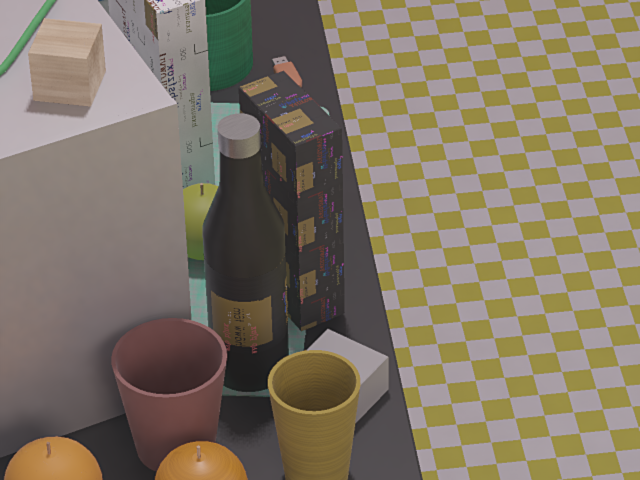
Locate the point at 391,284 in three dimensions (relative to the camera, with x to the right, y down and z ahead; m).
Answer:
(0.087, 0.054, 3.087)

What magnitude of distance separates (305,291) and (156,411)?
0.639ft

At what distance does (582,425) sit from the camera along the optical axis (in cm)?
289.9

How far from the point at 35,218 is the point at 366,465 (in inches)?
12.28

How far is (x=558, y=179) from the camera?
323.4cm

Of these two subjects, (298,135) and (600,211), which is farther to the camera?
(600,211)

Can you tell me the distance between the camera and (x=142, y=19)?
2.012 metres

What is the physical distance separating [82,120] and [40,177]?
0.048m

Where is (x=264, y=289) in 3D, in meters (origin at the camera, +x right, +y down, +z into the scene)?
(-0.041, 0.036, 1.859)

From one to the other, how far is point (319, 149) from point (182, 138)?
0.227 meters

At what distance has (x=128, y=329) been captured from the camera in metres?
1.857

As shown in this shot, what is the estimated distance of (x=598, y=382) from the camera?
2.952m

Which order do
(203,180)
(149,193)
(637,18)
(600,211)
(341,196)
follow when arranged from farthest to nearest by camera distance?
(637,18), (600,211), (203,180), (341,196), (149,193)

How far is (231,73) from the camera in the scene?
2205 millimetres

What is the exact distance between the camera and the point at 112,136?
1.740 meters

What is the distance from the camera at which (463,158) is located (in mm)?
3269

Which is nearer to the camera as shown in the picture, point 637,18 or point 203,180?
point 203,180
